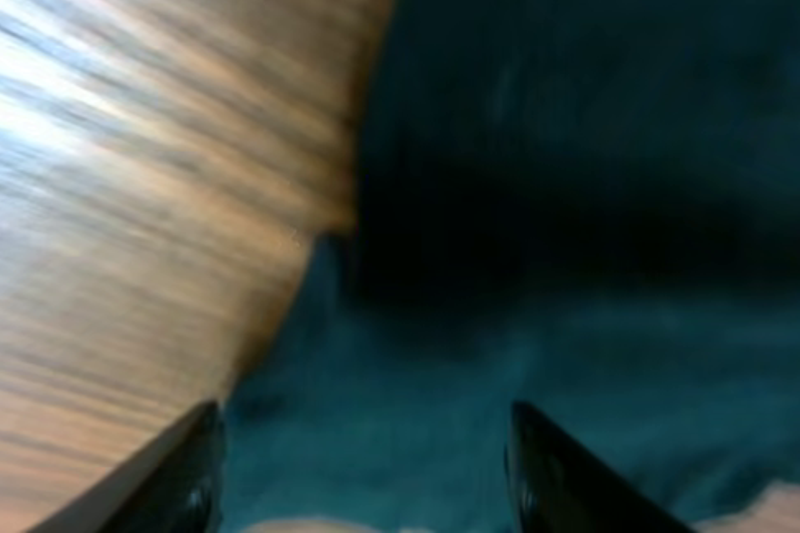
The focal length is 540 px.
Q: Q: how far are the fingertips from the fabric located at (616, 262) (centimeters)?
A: The fingertips are 5.3 centimeters from the fabric located at (616, 262).
